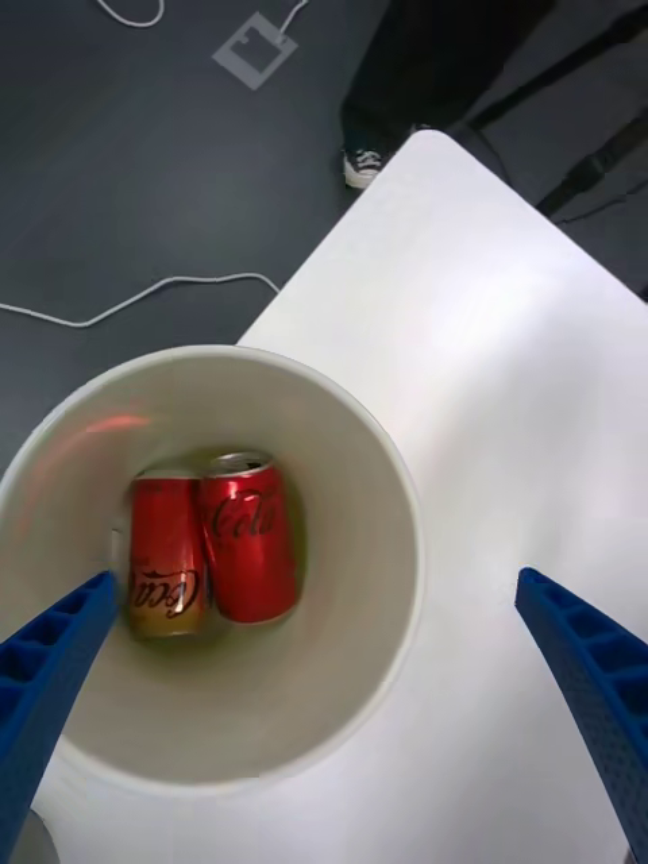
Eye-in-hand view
1. How wide is the red can located at (249, 537), so I know how far to open the claw?
6.0 cm
